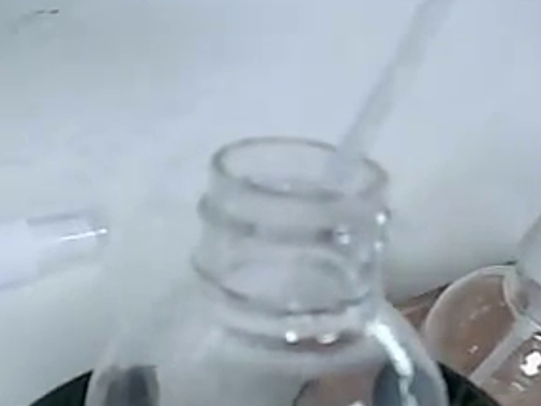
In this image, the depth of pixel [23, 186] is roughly 0.324 metres.
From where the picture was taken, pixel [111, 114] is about 0.362 metres away.
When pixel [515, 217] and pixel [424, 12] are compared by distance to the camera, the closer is pixel [515, 217].
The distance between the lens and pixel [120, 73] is 0.381 metres.
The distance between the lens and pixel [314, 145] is 0.354 metres.
